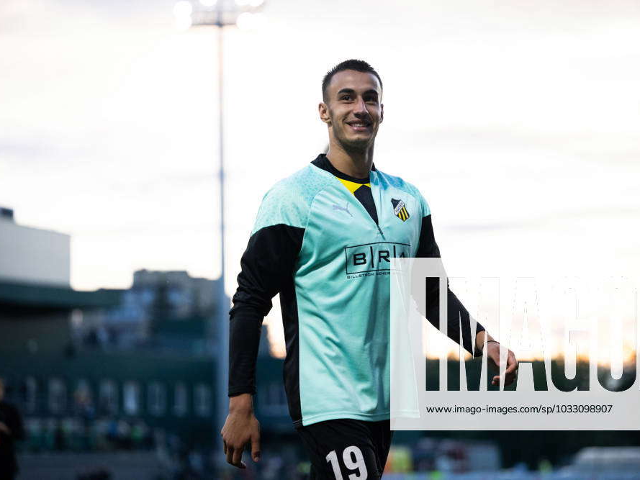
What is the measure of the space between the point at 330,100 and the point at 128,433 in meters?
27.4

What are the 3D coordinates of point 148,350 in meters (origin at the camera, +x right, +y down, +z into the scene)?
(-8.93, 5.78, 58.30)

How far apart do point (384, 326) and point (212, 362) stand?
169 feet

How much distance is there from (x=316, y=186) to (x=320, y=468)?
3.08 feet

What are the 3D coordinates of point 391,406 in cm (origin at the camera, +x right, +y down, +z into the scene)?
(24, 56, 375)

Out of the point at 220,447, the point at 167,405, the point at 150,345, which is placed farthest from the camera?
the point at 150,345

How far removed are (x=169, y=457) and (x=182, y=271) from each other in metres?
37.2

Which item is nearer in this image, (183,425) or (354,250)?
(354,250)

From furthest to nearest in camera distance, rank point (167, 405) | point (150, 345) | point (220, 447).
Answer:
point (150, 345) > point (167, 405) > point (220, 447)

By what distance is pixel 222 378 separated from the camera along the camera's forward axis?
24668 mm

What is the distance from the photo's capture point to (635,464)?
80.1 feet

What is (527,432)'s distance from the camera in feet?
223

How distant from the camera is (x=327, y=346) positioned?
3.70 metres

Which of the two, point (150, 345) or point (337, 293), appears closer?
point (337, 293)

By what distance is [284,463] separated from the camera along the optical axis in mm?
39779

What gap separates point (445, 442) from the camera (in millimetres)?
63043

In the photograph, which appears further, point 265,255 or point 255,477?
point 255,477

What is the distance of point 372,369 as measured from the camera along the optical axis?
12.2 feet

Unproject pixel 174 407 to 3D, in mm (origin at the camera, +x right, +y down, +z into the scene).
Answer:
(-7087, 8175, 54520)

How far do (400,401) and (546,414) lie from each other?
3.98 ft

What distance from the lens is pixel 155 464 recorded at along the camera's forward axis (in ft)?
95.4

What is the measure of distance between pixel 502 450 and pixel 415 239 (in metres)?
69.4

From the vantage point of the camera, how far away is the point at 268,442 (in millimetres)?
55059
